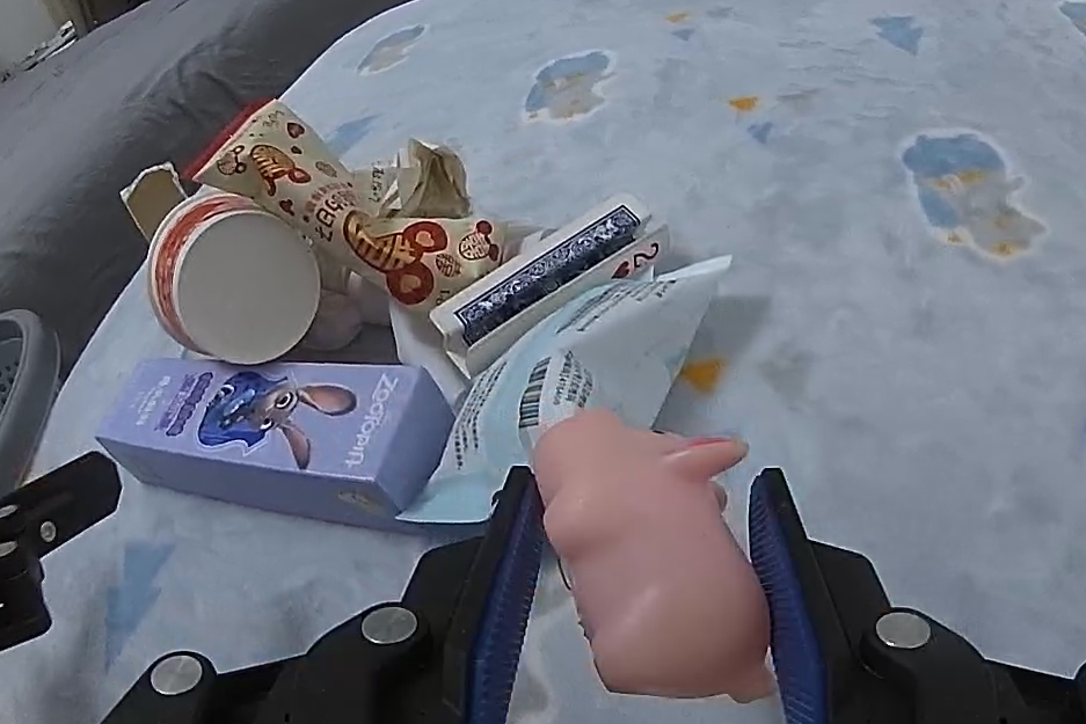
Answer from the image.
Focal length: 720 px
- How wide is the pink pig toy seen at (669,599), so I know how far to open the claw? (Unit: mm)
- About 24 mm, judging by the image.
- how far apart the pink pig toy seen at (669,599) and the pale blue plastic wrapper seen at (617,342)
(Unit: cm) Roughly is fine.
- It's about 12 cm.
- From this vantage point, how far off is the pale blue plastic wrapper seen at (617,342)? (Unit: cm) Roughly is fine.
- Approximately 20 cm.
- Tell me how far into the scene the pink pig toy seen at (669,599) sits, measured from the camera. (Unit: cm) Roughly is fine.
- It's about 9 cm away.
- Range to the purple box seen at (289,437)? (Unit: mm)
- It's about 203 mm away.
